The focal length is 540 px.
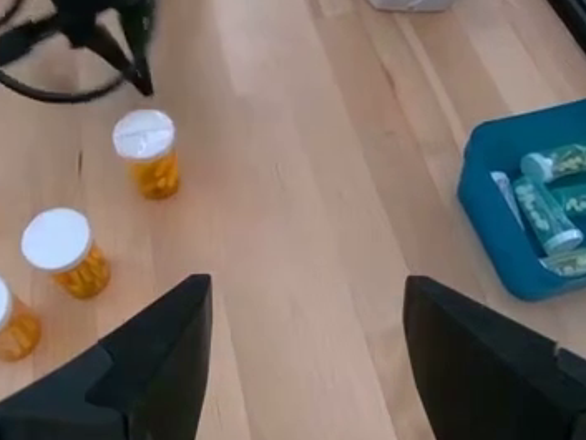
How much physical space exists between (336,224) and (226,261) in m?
0.092

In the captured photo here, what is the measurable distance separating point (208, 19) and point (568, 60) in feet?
1.157

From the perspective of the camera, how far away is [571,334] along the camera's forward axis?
1.310 ft

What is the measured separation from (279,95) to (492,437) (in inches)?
17.57

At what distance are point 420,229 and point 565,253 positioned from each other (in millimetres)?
103

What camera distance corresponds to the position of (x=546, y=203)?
418 millimetres

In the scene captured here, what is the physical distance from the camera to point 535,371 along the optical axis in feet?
0.227

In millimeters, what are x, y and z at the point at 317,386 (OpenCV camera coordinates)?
(16, 113, 373)

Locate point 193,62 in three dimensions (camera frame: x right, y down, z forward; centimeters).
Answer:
(-9.6, -15.2, 51.2)

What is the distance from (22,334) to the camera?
35.3cm

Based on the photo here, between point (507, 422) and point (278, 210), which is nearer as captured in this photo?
point (507, 422)

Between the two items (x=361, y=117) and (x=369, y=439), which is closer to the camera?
(x=369, y=439)

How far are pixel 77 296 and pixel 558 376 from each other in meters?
0.373

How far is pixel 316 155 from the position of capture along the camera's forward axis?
1.530 ft

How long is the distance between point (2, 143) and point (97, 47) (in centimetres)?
13.4

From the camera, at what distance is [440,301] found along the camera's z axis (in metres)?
0.093

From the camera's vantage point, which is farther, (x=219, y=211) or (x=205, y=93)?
(x=205, y=93)

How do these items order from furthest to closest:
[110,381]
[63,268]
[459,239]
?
[459,239]
[63,268]
[110,381]

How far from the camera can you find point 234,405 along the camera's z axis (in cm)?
36.3

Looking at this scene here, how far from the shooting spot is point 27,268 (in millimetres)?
405

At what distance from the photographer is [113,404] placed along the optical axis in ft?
0.194

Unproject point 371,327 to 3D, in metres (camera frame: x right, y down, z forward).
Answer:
(0.055, 0.077, 0.395)

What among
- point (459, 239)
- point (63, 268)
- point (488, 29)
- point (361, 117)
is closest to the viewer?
point (63, 268)
